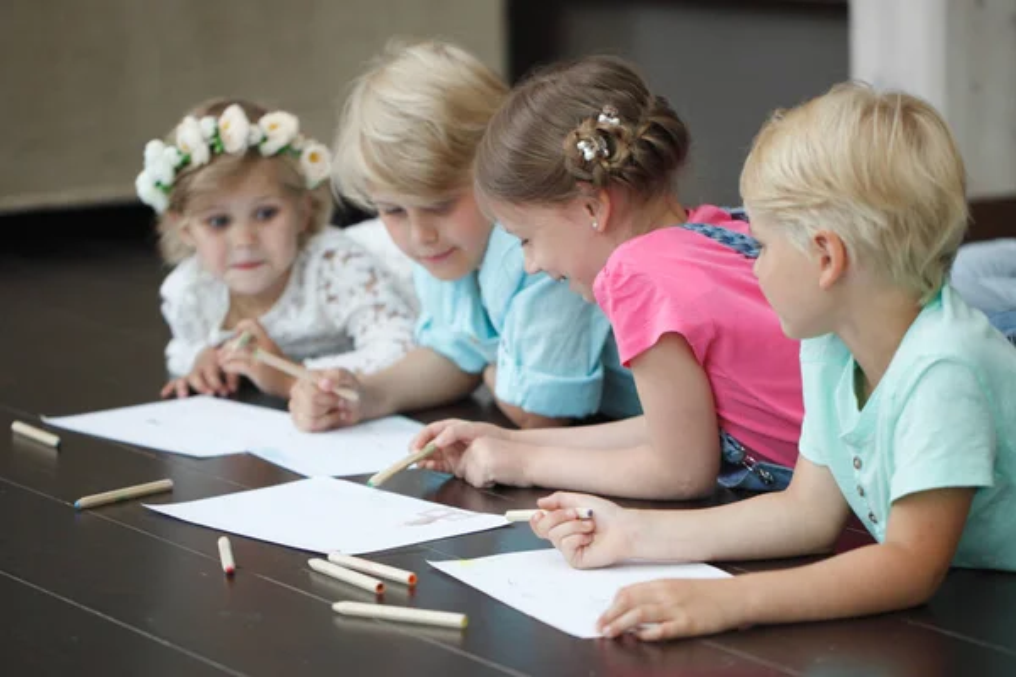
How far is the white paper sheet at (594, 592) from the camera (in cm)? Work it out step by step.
Endpoints: (428, 562), (730, 575)
True size ≈ 25.6 cm
Size in the image = √((730 − 428)² + (575 − 562)²) = 302 px
Focal length ≈ 2720 px
Depth = focal length × true size ÷ size in the image = 2720 × 25.6 ÷ 302 = 230.6 cm
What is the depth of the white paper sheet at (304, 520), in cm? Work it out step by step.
Endpoints: (163, 514), (503, 516)
True size ≈ 31.6 cm
Size in the image = √((503 − 163)² + (516 − 514)²) = 340 px
Depth = focal length × true size ÷ size in the image = 2720 × 31.6 ÷ 340 = 252.8 cm
